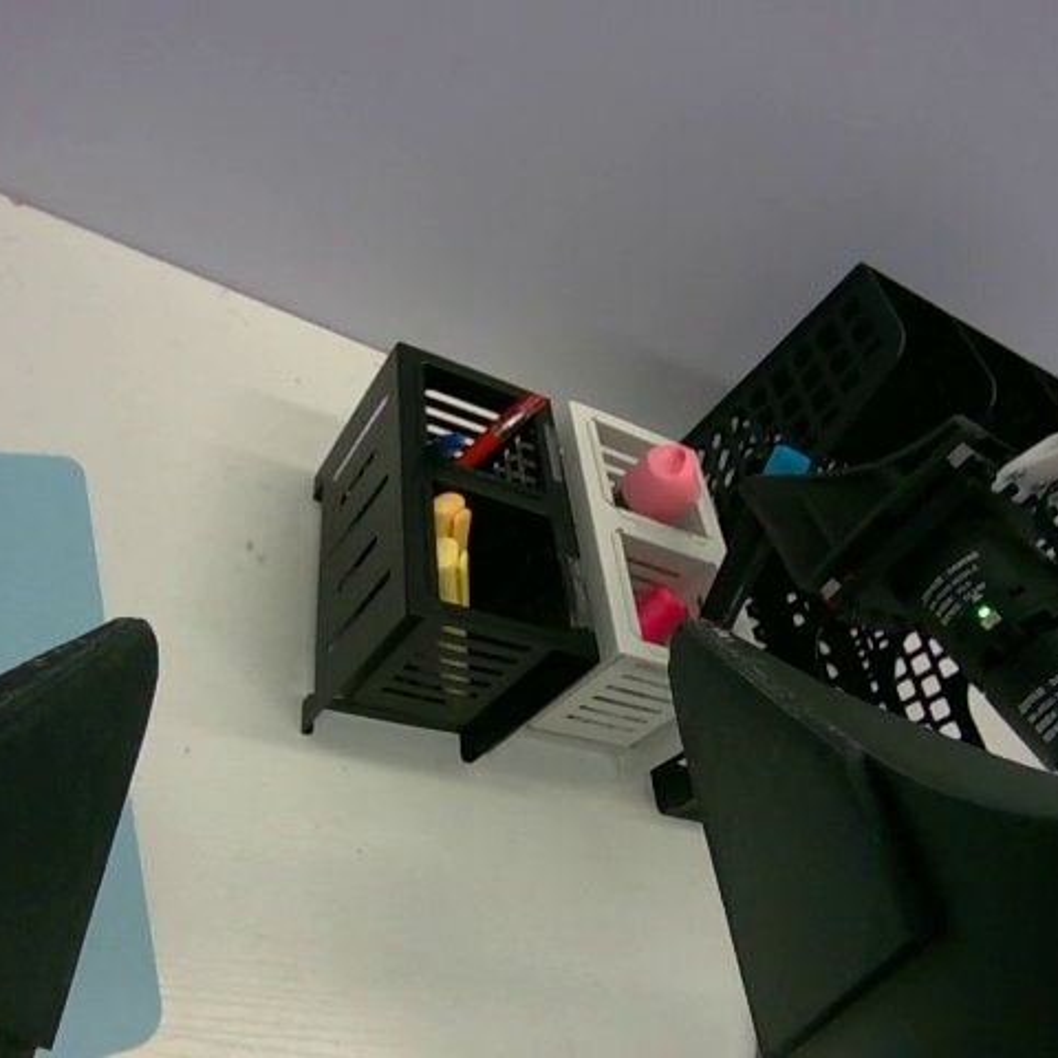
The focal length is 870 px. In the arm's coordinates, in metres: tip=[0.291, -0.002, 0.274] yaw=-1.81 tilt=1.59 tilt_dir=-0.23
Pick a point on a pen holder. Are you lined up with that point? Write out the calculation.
Pen holder: at (417, 660)
Spot straight below the gripper: (87, 997)
Error right in the picture ≈ 0.107 m
Error up in the picture ≈ 0.148 m
Picture right, in the arm's axes = (cos(yaw), sin(yaw)) = (cos(-1.81), sin(-1.81)) = (-0.237, -0.972)
Picture up, in the arm's axes = (-sin(yaw), cos(yaw)) = (0.972, -0.237)
Move = error right × picture right + error up × picture up = 0.107 × (-0.237, -0.972) + 0.148 × (0.972, -0.237) = (0.118, -0.139) m
New position = tip + move = (0.291, -0.002) + (0.118, -0.139) = (0.409, -0.141) m
Length of the move = √(0.118² + (-0.139)²) = 0.182 m
Lined up (within 0.02 m)? 0.182 ≥ 0.02, so no
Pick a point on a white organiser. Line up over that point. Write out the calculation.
White organiser: at (618, 710)
Spot straight below the gripper: (87, 997)
Error right in the picture ≈ 0.245 m
Error up in the picture ≈ 0.164 m
Picture right, in the arm's axes = (cos(yaw), sin(yaw)) = (cos(-1.81), sin(-1.81)) = (-0.237, -0.972)
Picture up, in the arm's axes = (-sin(yaw), cos(yaw)) = (0.972, -0.237)
Move = error right × picture right + error up × picture up = 0.245 × (-0.237, -0.972) + 0.164 × (0.972, -0.237) = (0.101, -0.277) m
New position = tip + move = (0.291, -0.002) + (0.101, -0.277) = (0.392, -0.279) m
Length of the move = √(0.101² + (-0.277)²) = 0.295 m
Already lined up (within 0.02 m)? 0.295 ≥ 0.02, so no
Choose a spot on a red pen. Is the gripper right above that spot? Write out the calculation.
Red pen: at (534, 402)
Spot straight below the gripper: (87, 997)
Error right in the picture ≈ 0.152 m
Error up in the picture ≈ 0.308 m
Picture right, in the arm's axes = (cos(yaw), sin(yaw)) = (cos(-1.81), sin(-1.81)) = (-0.237, -0.972)
Picture up, in the arm's axes = (-sin(yaw), cos(yaw)) = (0.972, -0.237)
Move = error right × picture right + error up × picture up = 0.152 × (-0.237, -0.972) + 0.308 × (0.972, -0.237) = (0.263, -0.221) m
New position = tip + move = (0.291, -0.002) + (0.263, -0.221) = (0.554, -0.223) m
Length of the move = √(0.263² + (-0.221)²) = 0.344 m
Lined up (within 0.02 m)? 0.344 ≥ 0.02, so no
